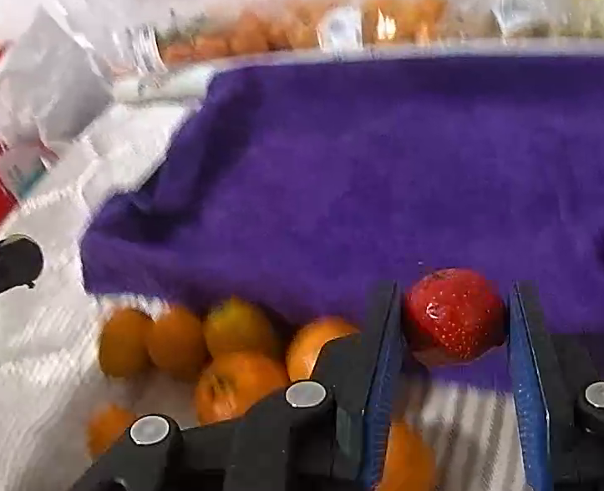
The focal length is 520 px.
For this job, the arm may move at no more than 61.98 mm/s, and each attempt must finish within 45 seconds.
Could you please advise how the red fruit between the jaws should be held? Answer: Gently, to avoid bruising it
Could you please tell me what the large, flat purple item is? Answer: A purple cloth or towel
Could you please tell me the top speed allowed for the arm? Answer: The arm may move at up to 61.98 mm/s.
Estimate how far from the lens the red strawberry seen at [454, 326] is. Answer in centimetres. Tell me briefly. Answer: The red strawberry seen at [454, 326] sits about 10.8 cm away.
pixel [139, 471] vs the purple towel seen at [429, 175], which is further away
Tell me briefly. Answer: The purple towel seen at [429, 175], by depth.
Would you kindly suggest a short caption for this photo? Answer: Gripper holding a red fruit
